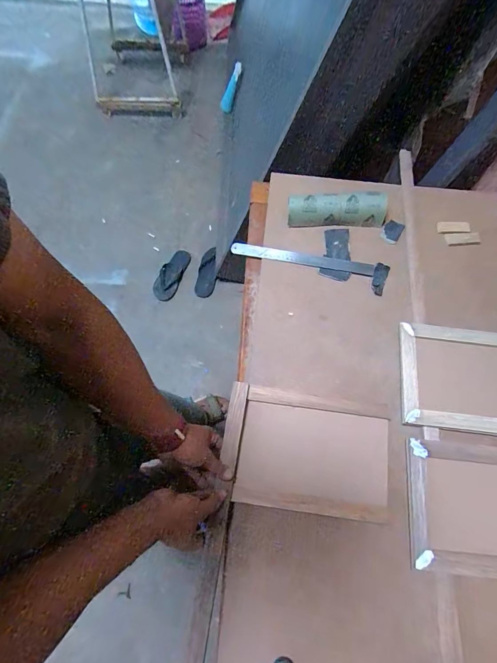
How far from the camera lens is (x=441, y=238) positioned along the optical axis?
772 millimetres

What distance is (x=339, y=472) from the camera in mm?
576

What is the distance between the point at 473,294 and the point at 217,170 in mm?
1552

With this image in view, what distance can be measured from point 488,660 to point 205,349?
1249 millimetres

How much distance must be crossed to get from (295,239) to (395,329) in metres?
0.317

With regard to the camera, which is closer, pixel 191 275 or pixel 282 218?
pixel 282 218

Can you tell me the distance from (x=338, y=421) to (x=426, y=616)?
1.070ft

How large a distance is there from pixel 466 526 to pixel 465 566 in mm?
60

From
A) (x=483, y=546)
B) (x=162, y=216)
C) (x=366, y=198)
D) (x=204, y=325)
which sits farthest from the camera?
(x=162, y=216)

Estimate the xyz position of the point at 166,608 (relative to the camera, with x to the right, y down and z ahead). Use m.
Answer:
(-0.291, 0.991, 1.162)

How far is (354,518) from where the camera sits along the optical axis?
540mm

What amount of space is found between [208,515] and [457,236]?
82.0 cm

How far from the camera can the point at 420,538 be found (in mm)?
509

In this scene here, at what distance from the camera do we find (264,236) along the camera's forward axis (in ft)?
2.683

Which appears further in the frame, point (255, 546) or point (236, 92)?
point (236, 92)

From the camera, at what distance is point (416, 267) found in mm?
735

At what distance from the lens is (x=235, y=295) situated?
1.583 m

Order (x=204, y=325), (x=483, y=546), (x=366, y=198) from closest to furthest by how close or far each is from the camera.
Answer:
(x=483, y=546) < (x=366, y=198) < (x=204, y=325)

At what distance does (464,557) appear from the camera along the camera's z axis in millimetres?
497

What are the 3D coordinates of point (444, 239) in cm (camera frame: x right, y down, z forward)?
(48.0, -22.4, 77.0)

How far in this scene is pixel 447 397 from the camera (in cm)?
62.2

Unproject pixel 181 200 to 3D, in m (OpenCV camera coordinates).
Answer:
(-0.358, -0.709, 1.837)

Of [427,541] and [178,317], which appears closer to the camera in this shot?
[427,541]
